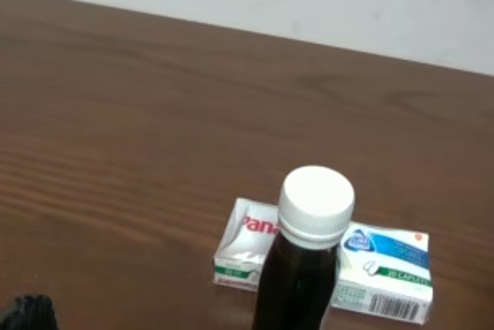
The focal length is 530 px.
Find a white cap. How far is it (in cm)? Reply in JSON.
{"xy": [317, 196], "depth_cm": 20.9}
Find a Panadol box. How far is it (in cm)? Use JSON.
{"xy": [385, 285], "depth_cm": 28.1}
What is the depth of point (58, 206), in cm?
34.0
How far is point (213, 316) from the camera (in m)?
0.285
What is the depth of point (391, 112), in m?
0.505
